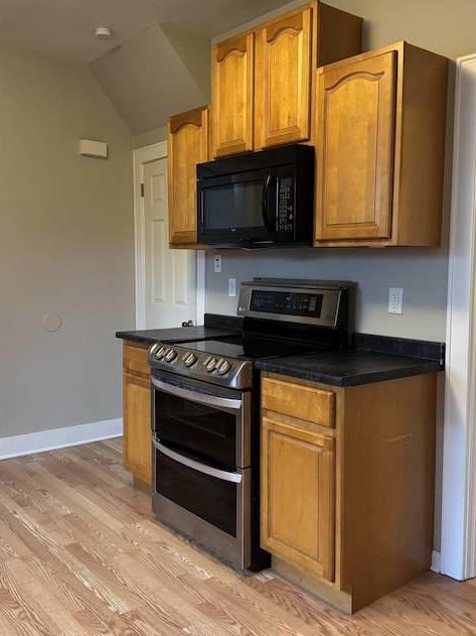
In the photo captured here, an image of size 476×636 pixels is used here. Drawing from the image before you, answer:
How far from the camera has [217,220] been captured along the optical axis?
303cm

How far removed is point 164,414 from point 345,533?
1.14 m

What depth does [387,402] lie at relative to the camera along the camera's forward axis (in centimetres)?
225

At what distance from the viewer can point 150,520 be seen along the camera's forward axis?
120 inches

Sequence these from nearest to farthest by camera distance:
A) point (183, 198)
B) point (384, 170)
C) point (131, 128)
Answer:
point (384, 170) → point (183, 198) → point (131, 128)

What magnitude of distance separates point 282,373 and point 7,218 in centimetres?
251

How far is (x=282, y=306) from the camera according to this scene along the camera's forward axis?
9.93 feet

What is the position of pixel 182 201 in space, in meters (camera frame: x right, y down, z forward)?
(-0.32, -0.67, 3.41)

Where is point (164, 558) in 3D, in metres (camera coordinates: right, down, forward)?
(-0.32, 1.06, 2.65)

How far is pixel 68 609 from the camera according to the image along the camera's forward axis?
228 cm

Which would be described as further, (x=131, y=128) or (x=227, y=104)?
(x=131, y=128)

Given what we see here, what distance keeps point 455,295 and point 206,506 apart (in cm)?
141

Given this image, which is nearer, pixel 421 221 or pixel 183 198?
pixel 421 221

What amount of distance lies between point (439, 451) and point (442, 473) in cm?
9

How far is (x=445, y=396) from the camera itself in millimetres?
2432

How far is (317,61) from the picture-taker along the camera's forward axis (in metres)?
2.50

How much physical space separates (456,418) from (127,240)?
114 inches

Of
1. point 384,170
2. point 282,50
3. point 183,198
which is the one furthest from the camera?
point 183,198

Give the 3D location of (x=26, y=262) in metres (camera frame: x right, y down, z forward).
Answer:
(-1.42, -0.38, 4.06)

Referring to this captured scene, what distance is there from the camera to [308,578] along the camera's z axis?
237 centimetres

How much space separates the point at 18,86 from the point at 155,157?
38.7 inches

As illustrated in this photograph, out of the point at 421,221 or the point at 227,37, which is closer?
the point at 421,221

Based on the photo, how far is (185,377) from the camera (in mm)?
2749
